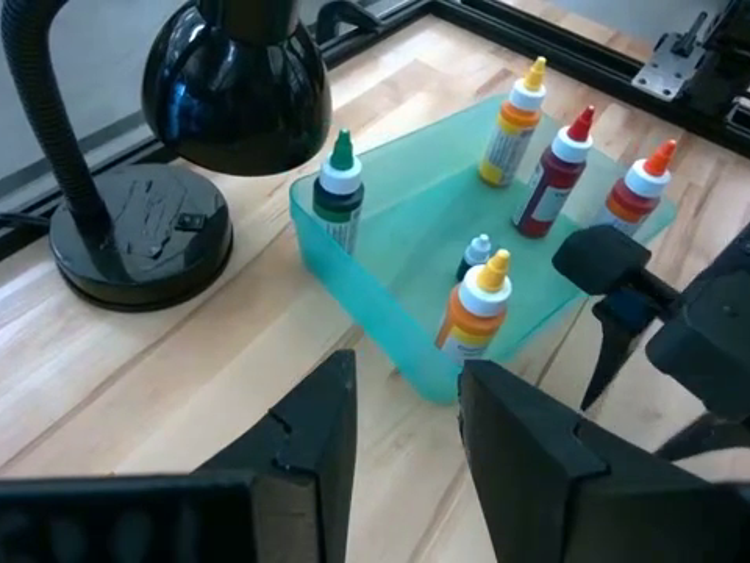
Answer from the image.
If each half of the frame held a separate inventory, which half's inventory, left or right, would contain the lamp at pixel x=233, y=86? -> left
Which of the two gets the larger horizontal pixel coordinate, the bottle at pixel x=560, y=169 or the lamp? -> the bottle
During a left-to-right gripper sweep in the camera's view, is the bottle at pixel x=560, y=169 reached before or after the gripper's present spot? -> after
